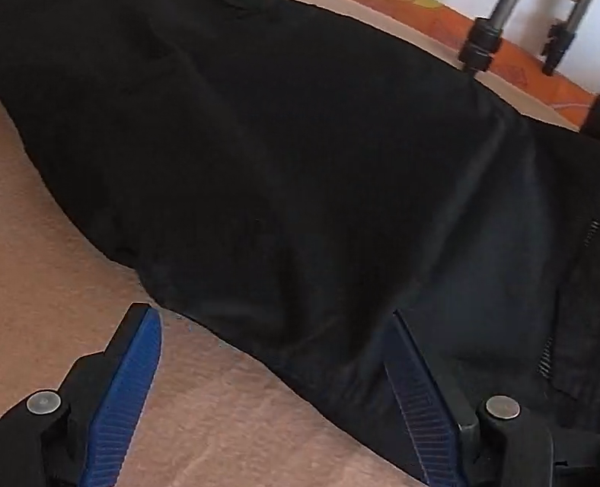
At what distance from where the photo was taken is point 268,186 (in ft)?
0.763

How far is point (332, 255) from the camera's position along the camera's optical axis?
0.216 meters

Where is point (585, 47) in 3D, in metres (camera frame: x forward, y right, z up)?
(0.331, 0.253, 0.160)

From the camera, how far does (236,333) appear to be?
176 millimetres

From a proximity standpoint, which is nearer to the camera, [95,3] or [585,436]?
[585,436]

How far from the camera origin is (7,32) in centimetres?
28.2

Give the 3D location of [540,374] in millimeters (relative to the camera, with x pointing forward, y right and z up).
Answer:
(202, 116, -65)

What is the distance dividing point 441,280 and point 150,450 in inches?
5.91

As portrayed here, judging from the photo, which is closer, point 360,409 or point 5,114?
point 360,409

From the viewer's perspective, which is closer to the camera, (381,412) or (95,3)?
(381,412)

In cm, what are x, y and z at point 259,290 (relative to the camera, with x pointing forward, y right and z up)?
(18.6, -1.6, -1.9)

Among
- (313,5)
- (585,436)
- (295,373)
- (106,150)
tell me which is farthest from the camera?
(313,5)

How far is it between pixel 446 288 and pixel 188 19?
25.2 cm

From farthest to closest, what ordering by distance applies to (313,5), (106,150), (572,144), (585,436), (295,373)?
(313,5)
(572,144)
(106,150)
(295,373)
(585,436)

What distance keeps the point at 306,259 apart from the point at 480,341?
0.090 meters

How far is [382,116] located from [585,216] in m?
0.145

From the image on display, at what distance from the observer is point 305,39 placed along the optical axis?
0.310 m

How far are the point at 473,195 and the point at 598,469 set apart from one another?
20.5cm

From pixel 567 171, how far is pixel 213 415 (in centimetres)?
25.7

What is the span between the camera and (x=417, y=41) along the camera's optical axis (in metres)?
0.347

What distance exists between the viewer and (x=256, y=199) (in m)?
0.226

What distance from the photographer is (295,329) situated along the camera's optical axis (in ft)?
0.595

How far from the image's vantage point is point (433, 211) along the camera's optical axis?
24.2cm
